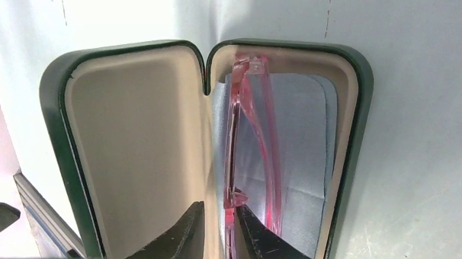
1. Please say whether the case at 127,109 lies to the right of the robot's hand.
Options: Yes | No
No
